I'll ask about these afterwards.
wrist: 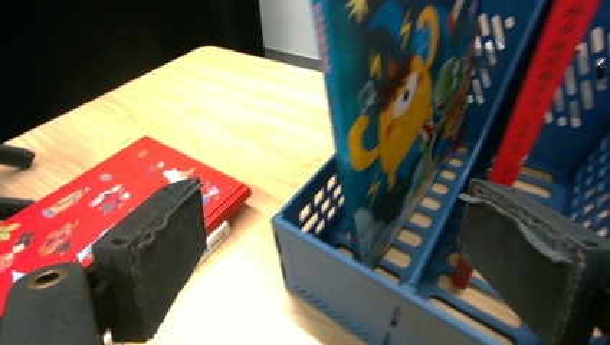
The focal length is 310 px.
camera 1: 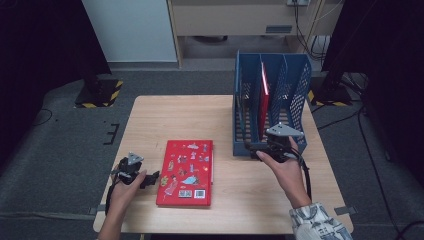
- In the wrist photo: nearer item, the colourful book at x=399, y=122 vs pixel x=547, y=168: The colourful book at x=399, y=122
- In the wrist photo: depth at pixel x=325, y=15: 5.0 inches
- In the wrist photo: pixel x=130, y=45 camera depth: 57.2 inches
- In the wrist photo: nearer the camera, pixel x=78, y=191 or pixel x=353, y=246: Pixel x=353, y=246
